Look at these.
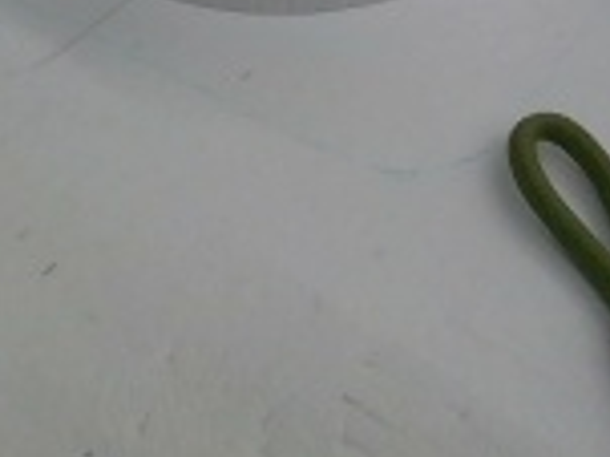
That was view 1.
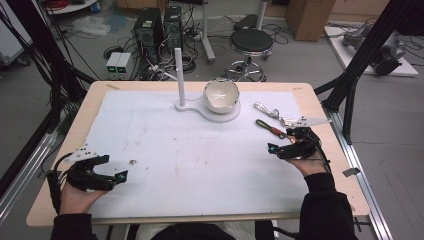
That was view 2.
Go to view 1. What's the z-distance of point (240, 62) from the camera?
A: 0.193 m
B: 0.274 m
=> B
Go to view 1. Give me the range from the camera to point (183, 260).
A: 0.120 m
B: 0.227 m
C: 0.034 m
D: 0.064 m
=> B
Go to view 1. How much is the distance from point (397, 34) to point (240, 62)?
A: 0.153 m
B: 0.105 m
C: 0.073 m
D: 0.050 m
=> D
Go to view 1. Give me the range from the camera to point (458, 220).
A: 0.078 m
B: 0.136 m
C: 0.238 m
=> C
